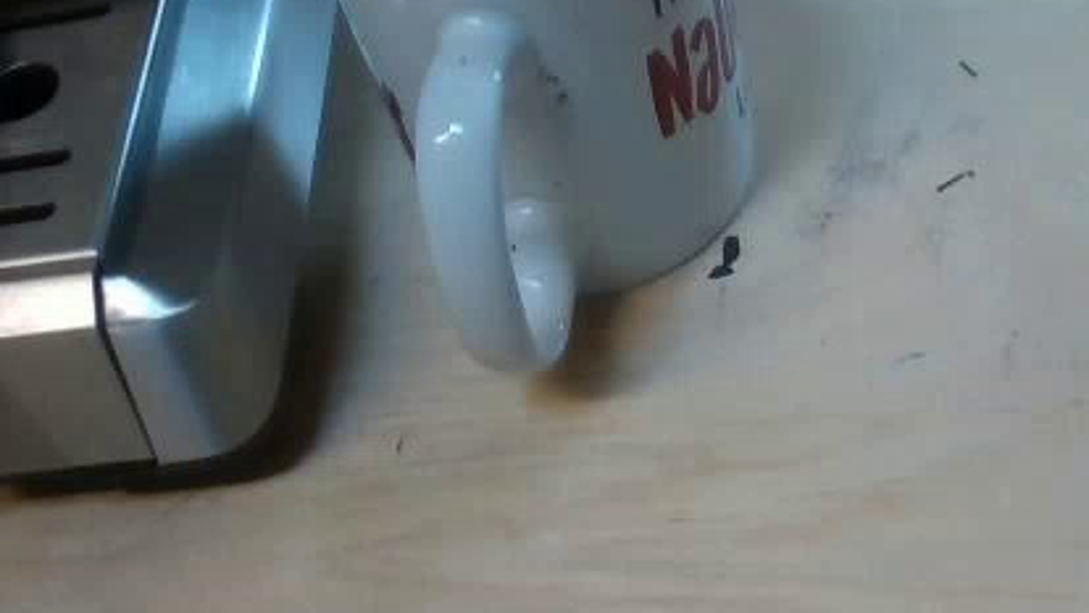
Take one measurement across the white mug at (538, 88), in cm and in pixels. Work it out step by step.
Physical size ≈ 7.4 cm
Edge pixels: (394, 113), (736, 55)
Size in the image = √((736 - 394)² + (113 - 55)²) = 347 px
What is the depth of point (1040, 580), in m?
0.31
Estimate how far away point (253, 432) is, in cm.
34.6
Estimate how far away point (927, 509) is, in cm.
32.7
